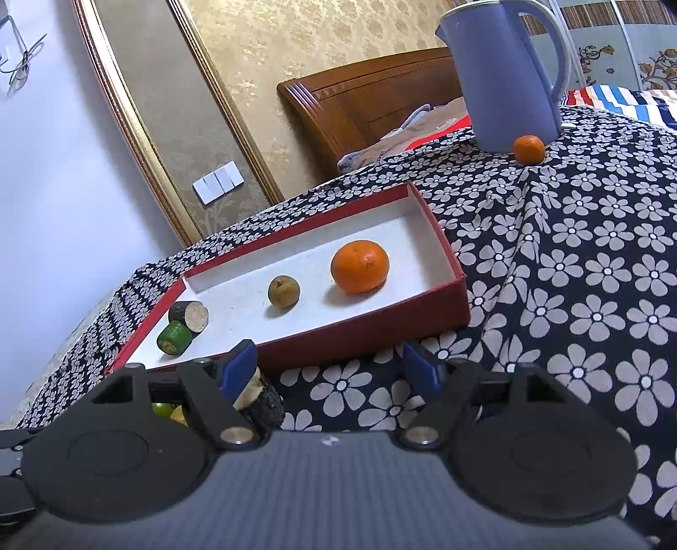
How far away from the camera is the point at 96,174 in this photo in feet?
2.820

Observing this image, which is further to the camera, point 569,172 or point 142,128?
point 142,128

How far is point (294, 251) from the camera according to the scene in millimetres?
366

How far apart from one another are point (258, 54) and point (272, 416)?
4.546 ft

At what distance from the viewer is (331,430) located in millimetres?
154

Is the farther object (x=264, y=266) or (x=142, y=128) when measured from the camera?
(x=142, y=128)

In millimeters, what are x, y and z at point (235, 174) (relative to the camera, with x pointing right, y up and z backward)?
(-340, 340, -1078)

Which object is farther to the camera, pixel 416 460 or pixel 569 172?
pixel 569 172

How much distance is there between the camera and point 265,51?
1.109 metres

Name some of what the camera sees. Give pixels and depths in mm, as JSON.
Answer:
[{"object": "small orange", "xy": [529, 149], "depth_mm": 305}, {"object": "red tray", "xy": [364, 334], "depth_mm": 177}, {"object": "small brown fruit", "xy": [284, 292], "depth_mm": 262}, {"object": "blue kettle", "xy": [508, 76], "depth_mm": 328}]

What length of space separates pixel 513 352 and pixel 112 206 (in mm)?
1190

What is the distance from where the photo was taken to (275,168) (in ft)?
3.958

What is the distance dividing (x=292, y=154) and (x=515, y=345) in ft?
4.066

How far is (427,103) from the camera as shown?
1532mm

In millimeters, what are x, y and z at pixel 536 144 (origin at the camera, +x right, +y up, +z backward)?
(250, 149, -299)

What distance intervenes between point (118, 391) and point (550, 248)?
257mm

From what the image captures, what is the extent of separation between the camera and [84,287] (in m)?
0.865

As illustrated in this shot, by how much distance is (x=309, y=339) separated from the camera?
7.09 inches
